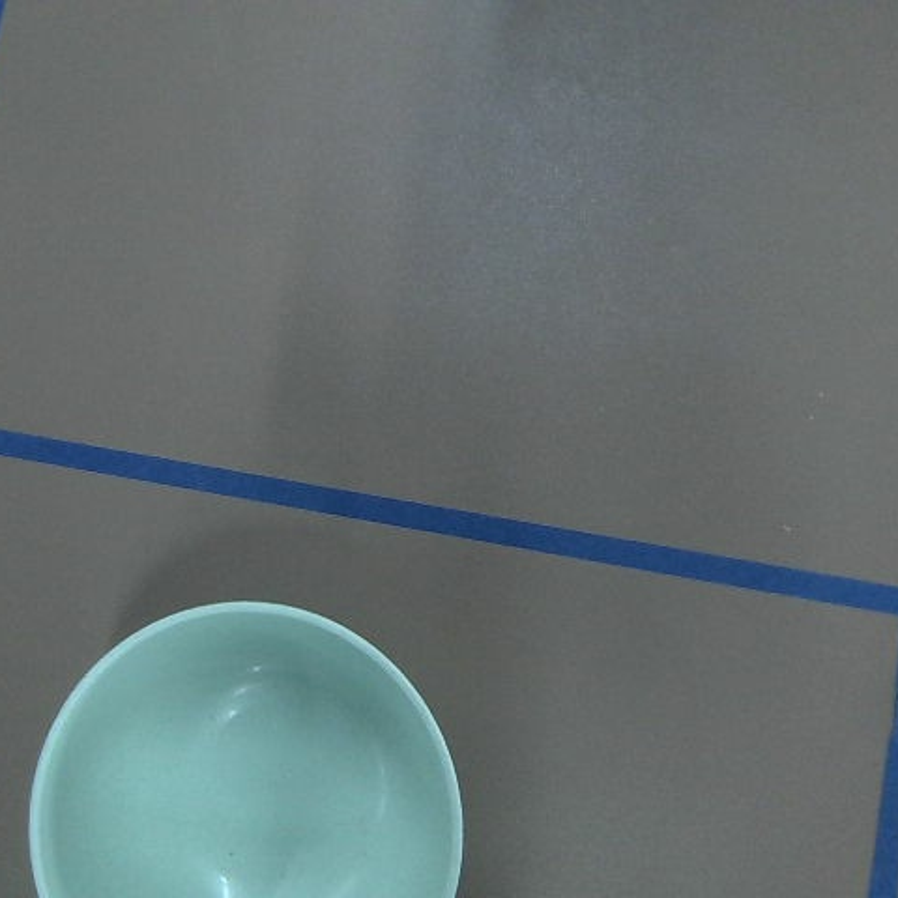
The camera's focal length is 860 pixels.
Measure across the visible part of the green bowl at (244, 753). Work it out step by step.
Actual size ≈ 12.6 cm
Edge pixels: (43, 750), (446, 750)
Apparent size = 446 - 43 = 403 px
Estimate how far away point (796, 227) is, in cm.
32.4
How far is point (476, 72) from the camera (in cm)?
34.1
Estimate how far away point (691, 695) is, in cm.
30.9
